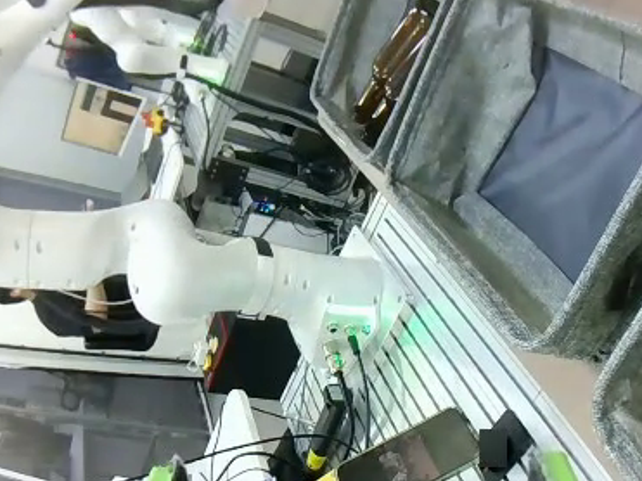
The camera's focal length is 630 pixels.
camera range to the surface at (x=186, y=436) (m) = 3.67
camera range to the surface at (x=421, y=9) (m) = 0.72
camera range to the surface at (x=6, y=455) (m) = 3.04
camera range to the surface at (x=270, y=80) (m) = 2.59
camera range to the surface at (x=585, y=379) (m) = 0.45
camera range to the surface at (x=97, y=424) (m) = 3.44
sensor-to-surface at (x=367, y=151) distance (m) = 0.73
